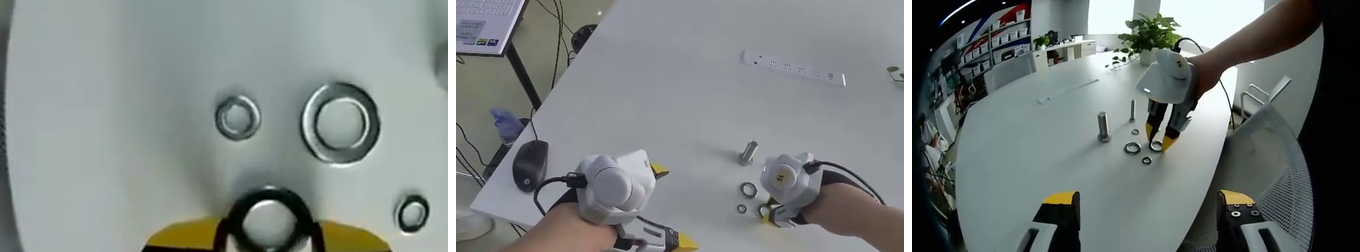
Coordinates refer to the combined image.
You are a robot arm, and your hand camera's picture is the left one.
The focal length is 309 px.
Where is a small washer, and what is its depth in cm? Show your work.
Position in the image: (238, 118)
Endpoints: (237, 95), (237, 141)
Size in the image = 141 - 95 = 46 px
True size ≈ 1.9 cm
Depth = focal length · true size / size in the image = 309 · 1.9 / 46 = 12.8 cm
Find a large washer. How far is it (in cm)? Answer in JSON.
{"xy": [341, 121], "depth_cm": 12.5}
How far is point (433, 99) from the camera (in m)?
0.126
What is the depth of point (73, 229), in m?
0.118
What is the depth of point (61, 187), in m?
0.121
